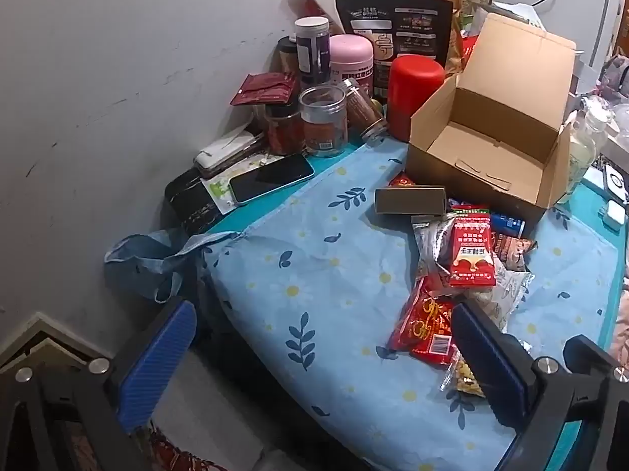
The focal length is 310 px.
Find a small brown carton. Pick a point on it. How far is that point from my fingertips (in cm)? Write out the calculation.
Where the fingertips would meet: pixel (320, 290), depth ≈ 13.1 cm
Small brown carton: pixel (410, 201), depth ≈ 41.4 cm
Forward = object depth − fingertip depth = 41.4 − 13.1 = 28.3 cm
Right of the fingertips ≈ 12.3 cm
Down from the fingertips ≈ -4.5 cm
Distance = √(forward² + right² + down²) = √(28.3² + 12.3² + (-4.5)²) = 31.2 cm
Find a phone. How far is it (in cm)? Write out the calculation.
Location: (271, 176)
Opposite edges: (232, 193), (308, 161)
Span in the image = √((308 − 232)² + (193 − 161)²) = 82 px
True span ≈ 14.4 cm
Distance from the camera = focal length × true span ÷ span in the image = 310 × 14.4 ÷ 82 = 54.4 cm
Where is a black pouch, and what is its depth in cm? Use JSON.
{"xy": [397, 25], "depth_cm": 53.4}
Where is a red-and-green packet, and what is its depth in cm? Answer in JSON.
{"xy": [470, 252], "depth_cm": 35.9}
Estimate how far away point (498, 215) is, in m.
0.390
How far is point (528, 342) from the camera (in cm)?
30.9
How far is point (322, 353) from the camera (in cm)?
32.9
